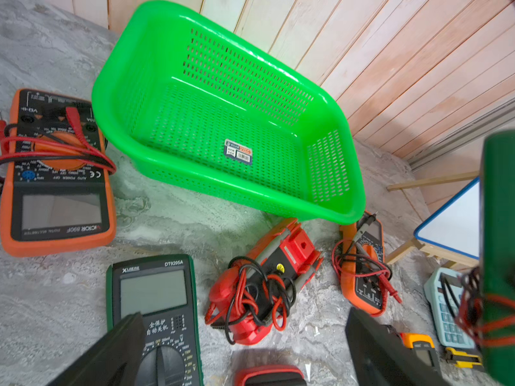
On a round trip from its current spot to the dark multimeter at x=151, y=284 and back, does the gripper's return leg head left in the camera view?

no

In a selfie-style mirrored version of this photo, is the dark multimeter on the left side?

no

